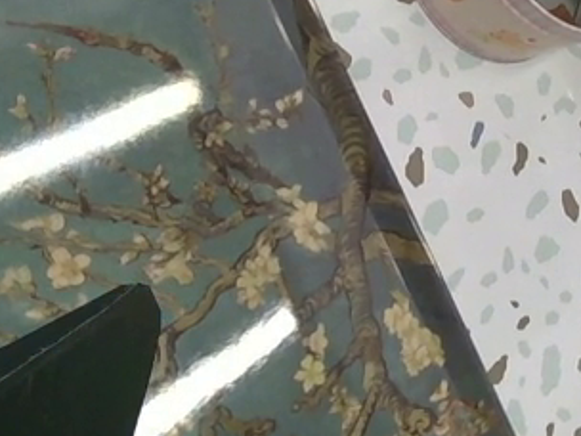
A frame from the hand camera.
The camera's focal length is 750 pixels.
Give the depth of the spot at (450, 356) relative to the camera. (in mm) It's roughly 373 mm from the lens.
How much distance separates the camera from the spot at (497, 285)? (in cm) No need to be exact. I'd say 40 cm.
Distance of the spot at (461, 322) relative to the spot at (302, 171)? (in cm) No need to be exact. approx 11 cm
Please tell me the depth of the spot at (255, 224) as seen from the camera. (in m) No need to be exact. 0.33 m from the camera.
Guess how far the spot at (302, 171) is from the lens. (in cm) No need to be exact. The depth is 34 cm.
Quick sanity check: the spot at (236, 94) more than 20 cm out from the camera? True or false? True.
